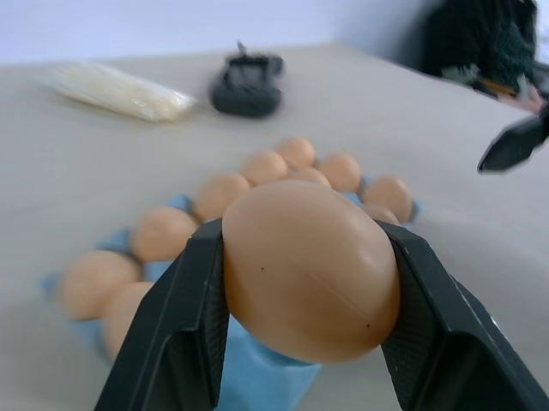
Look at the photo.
What is the true 3D distance from point column 385, row 310 to point column 504, row 139?
[A] 131 millimetres [B] 203 millimetres
Answer: [B] 203 millimetres
I'd like the distance from the camera to point column 295, row 279.
[A] 267 millimetres [B] 36 millimetres [C] 71 millimetres [D] 137 millimetres
Answer: [C] 71 millimetres
Give me the depth of point column 280, row 145.
[A] 517 millimetres [B] 326 millimetres
Answer: [B] 326 millimetres
Quick one: depth of point column 356, row 220?
[A] 78 millimetres [B] 27 millimetres [C] 16 millimetres [D] 46 millimetres
Answer: [A] 78 millimetres
Find the distance between point column 341, row 327 and the camera.
[A] 69 millimetres [B] 36 millimetres [C] 133 millimetres [D] 19 millimetres
Answer: [A] 69 millimetres
